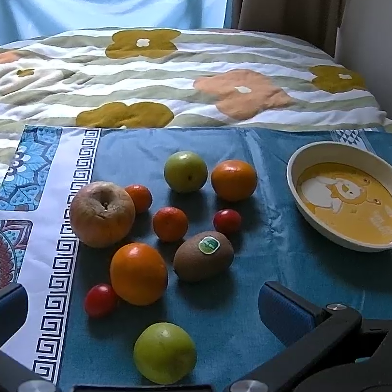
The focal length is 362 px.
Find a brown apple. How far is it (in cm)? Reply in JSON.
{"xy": [102, 213], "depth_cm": 36.4}
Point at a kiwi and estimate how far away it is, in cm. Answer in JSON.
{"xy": [204, 256], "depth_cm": 35.1}
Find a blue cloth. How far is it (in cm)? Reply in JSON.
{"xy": [246, 304], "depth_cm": 34.7}
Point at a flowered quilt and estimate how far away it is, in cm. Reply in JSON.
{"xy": [101, 87], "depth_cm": 105.8}
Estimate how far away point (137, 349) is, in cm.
28.7
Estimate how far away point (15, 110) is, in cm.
100.2
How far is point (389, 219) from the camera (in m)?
0.407
